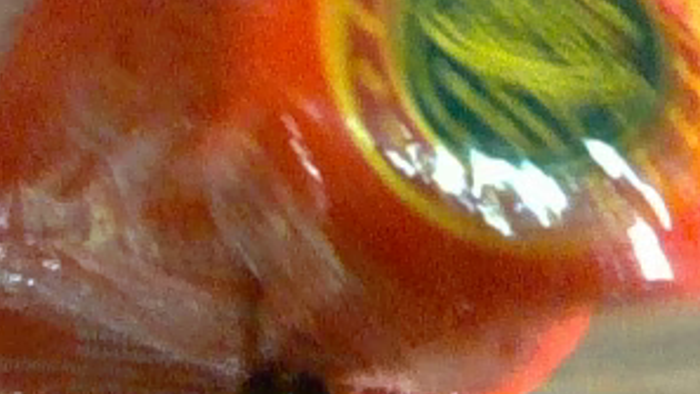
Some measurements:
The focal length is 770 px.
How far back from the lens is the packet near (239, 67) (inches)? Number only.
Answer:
3.5
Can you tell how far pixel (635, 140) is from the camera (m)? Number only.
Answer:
0.085
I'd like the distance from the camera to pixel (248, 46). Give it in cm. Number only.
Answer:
8.8
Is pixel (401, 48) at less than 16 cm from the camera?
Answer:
Yes.
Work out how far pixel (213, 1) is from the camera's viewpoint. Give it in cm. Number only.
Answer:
8.7
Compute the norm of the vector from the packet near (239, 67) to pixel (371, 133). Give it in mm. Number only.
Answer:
17
